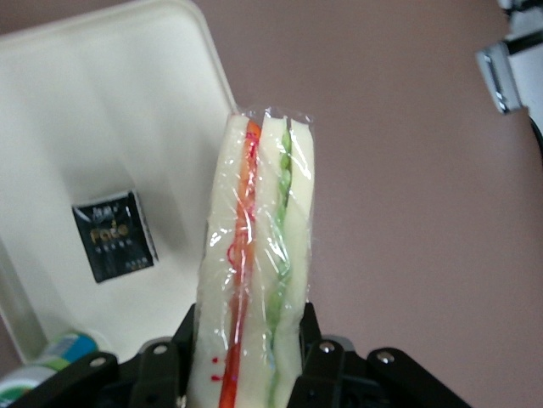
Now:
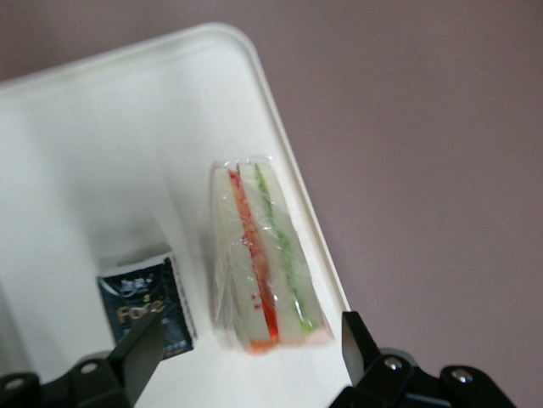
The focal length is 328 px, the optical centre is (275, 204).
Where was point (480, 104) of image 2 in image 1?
[399, 72]
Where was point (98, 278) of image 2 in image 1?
[73, 207]
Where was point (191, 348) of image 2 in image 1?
[152, 264]
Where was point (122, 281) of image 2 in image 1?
[93, 209]
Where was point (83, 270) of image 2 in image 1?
[61, 203]
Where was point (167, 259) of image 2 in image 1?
[131, 194]
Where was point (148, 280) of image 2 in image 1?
[115, 209]
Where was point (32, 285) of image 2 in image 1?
[18, 214]
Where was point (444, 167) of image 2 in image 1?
[366, 124]
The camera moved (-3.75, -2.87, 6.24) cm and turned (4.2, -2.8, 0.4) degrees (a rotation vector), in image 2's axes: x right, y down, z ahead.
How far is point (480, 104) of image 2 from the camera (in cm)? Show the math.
Same point in image 1: (399, 72)
Lens distortion: small
Without the rotation = (399, 72) rotated by (-4.2, 2.8, -0.4) degrees = (413, 96)
Shift in x = 413 - 480 = -67 px
Pixels from centre = 413 - 275 = 138 px
Depth = (focal length × move right - pixels from centre × move ahead) / shift = (328 × (-3.75) - 138 × 6.24) / (-67) = (-1230 - 861.12) / (-67) = -2091.12 / (-67) = 31.2 cm
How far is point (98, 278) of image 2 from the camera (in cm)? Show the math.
Same point in image 1: (73, 207)
Lens distortion: small
Without the rotation = (73, 207) rotated by (-4.2, 2.8, -0.4) degrees = (94, 232)
Shift in y = 232 - 278 = -46 px
Pixels from centre = 232 - 204 = 28 px
Depth = (focal length × move down - pixels from centre × move ahead) / shift = (328 × (-2.87) - 28 × 6.24) / (-46) = (-941.36 - 174.72) / (-46) = -1116.08 / (-46) = 24.3 cm
